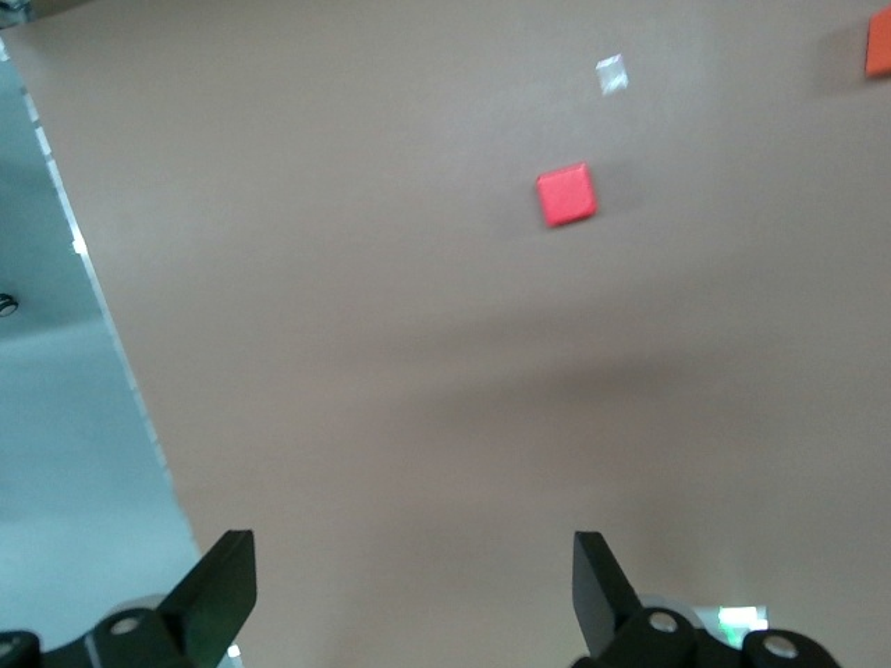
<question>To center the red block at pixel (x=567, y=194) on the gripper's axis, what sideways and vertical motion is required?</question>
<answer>Right: 122mm; up: 170mm</answer>
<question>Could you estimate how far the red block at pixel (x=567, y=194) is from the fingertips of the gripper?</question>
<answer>About 424mm</answer>
